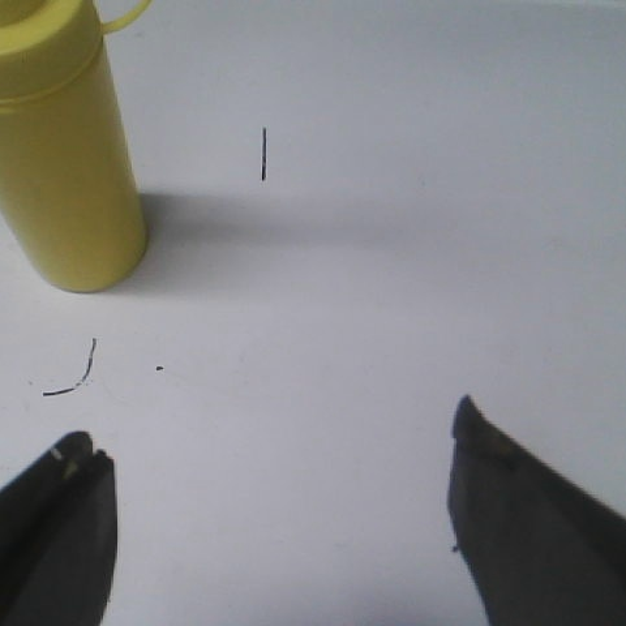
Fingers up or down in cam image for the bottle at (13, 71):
up
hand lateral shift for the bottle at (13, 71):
left 3.3 inches
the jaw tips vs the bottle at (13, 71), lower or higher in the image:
lower
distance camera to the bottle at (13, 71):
8.1 inches
